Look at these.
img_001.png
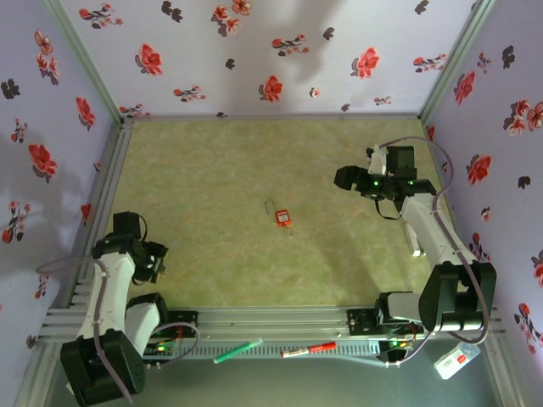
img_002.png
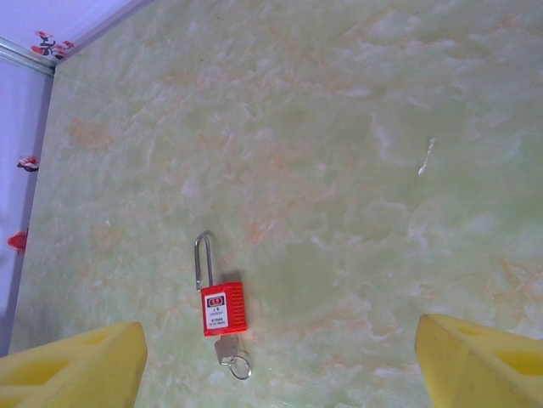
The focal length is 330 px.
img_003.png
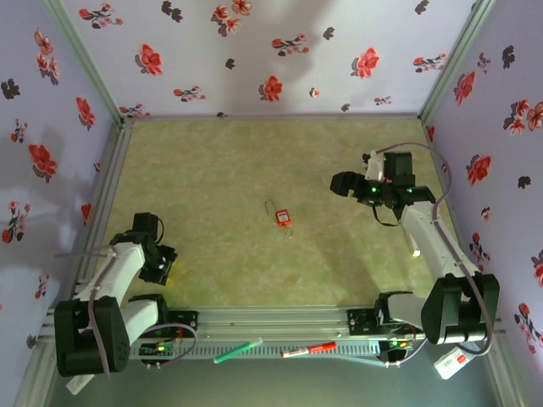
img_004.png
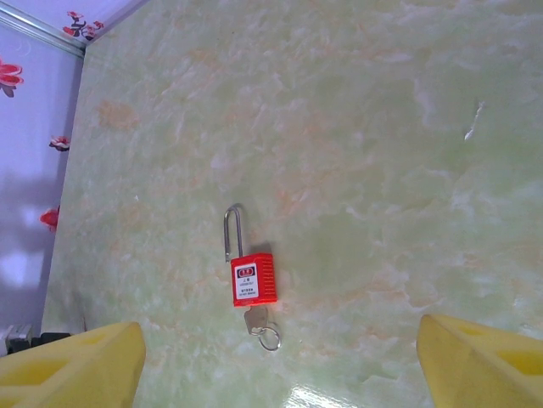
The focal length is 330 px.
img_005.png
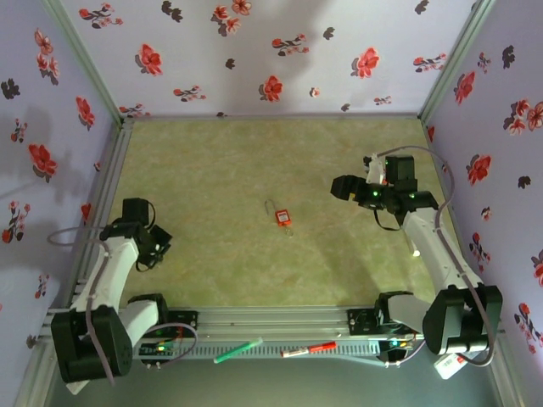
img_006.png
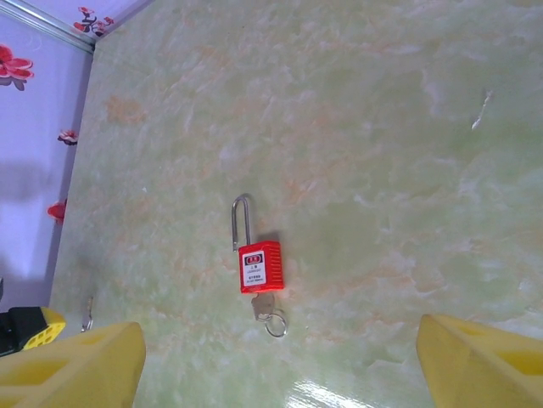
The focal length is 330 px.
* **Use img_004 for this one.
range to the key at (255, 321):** 299 mm
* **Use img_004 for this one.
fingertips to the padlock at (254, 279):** 211 mm
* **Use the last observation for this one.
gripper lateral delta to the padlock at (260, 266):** left by 14 mm
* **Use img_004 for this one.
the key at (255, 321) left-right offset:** left by 19 mm
